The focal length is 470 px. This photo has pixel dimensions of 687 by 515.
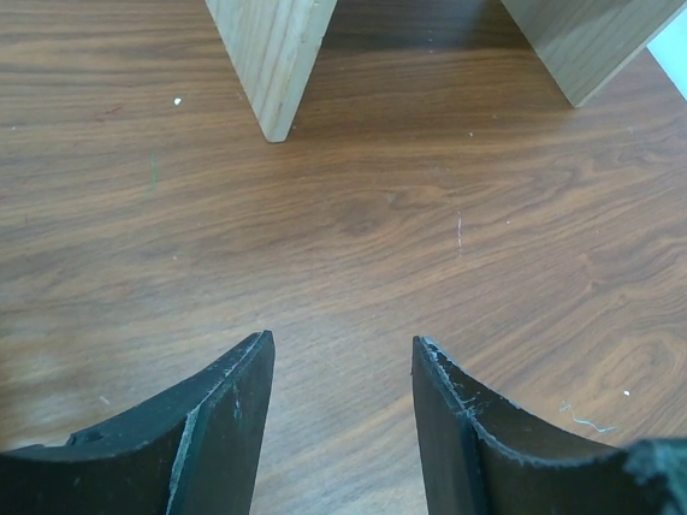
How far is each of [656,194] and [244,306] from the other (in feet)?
1.616

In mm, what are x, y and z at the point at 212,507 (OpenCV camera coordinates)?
(-25, 47, 88)

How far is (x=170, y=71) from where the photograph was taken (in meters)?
0.363

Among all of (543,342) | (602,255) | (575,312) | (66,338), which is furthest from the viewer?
(602,255)

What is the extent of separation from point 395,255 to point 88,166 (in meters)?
0.216

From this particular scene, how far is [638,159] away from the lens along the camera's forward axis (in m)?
0.544

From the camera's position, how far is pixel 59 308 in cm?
26.4

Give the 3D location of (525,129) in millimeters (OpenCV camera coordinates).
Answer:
(193, -136, 489)

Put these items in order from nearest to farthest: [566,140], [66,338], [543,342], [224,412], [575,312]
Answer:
[224,412]
[66,338]
[543,342]
[575,312]
[566,140]

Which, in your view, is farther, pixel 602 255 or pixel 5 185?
pixel 602 255

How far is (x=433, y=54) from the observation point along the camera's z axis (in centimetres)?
49.0

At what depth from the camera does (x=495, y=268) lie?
0.387 m

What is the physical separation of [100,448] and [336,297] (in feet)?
0.857

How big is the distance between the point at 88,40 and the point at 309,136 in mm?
172

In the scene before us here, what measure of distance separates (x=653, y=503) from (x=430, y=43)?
1.739 ft

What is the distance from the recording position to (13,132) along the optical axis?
0.300 metres

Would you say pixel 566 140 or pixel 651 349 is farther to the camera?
pixel 566 140

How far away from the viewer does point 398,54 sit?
1.541ft

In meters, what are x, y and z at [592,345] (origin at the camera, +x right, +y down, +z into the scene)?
(0.213, 0.076, 0.387)

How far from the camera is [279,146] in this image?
367 millimetres

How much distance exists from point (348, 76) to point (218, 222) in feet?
0.653

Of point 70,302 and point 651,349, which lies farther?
point 651,349

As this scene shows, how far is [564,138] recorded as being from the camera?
508 mm
